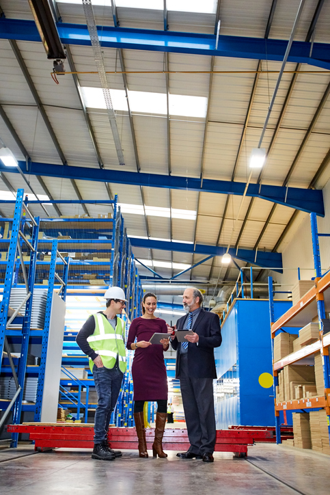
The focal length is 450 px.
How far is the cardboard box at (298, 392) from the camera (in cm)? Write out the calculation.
Endpoints: (298, 384), (299, 399)
True size ≈ 23.4 cm
Size in the image = sqrt((299 - 298)^2 + (399 - 384)^2) = 15 px
Distance = focal length * true size / size in the image = 450 * 23.4 / 15 = 702.0 cm
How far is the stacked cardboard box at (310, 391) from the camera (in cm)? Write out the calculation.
Endpoints: (302, 391), (316, 391)
True size ≈ 22.2 cm
Size in the image = 316 - 302 = 14 px
Distance = focal length * true size / size in the image = 450 * 22.2 / 14 = 713.6 cm
